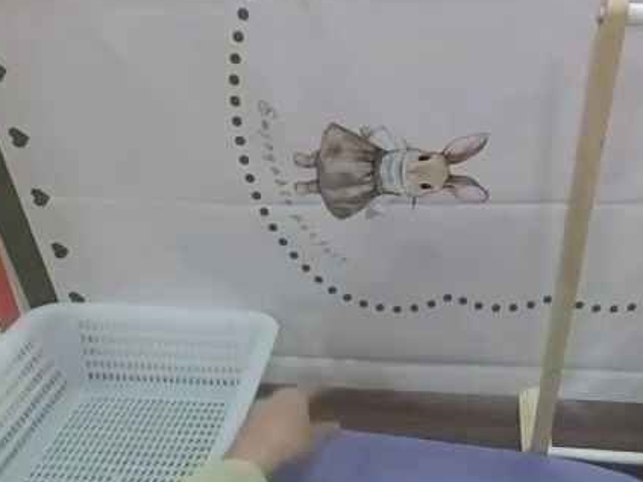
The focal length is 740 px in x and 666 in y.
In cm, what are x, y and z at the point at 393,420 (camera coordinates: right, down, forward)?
(9.0, 24.7, 89.3)

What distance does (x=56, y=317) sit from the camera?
2.670 feet

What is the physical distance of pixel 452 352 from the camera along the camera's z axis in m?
0.78

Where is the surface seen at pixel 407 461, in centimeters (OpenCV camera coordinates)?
(7.7, 21.9, 63.4)

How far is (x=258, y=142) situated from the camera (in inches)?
26.54

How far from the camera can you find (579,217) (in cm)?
50.3

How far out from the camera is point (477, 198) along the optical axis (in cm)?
68.0

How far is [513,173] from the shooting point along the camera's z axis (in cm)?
66.4

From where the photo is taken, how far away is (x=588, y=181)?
48.3cm

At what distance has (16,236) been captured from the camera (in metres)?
0.77

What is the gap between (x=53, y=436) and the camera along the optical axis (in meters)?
0.76
